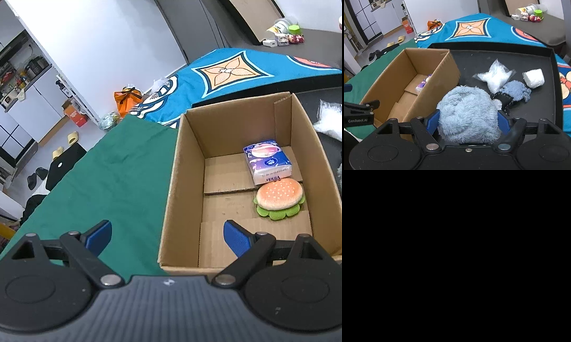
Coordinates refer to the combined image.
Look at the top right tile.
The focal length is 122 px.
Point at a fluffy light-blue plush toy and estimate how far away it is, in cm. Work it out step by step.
Pixel: (468, 114)
Opposite edges: (439, 114), (497, 115)
Span in the image = √((497 − 439)² + (115 − 114)²) = 58 px
Actual span ≈ 6.0 cm
Distance from the camera = focal length × actual span / span in the image = 122 × 6.0 / 58 = 12.6 cm
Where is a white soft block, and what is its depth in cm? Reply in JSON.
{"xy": [533, 78], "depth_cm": 22.8}
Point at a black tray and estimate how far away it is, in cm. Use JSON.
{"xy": [538, 105], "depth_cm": 21.7}
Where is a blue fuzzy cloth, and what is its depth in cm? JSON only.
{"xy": [516, 90], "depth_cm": 22.8}
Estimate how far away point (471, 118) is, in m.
0.11
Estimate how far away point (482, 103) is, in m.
0.12
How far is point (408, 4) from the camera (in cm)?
105.6
